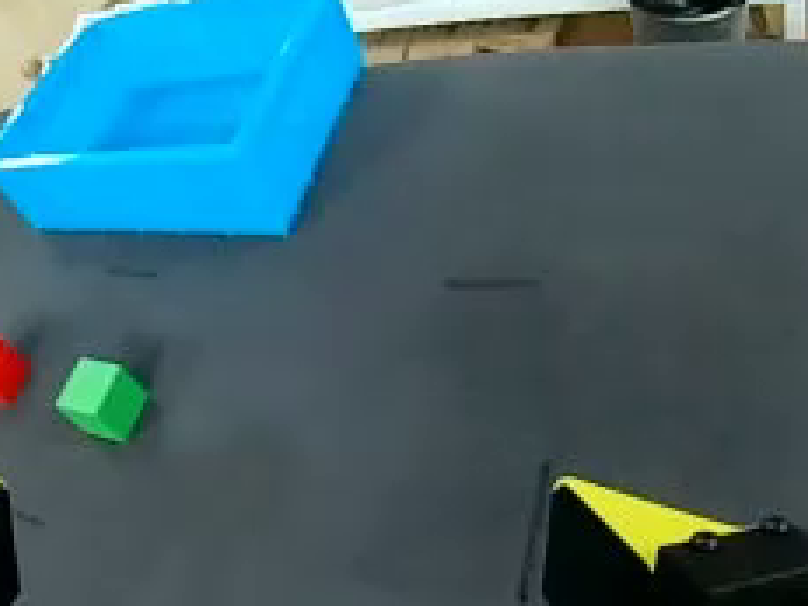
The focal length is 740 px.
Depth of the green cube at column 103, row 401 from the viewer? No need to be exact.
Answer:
0.35 meters
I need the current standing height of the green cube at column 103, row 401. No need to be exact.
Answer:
0.03 meters
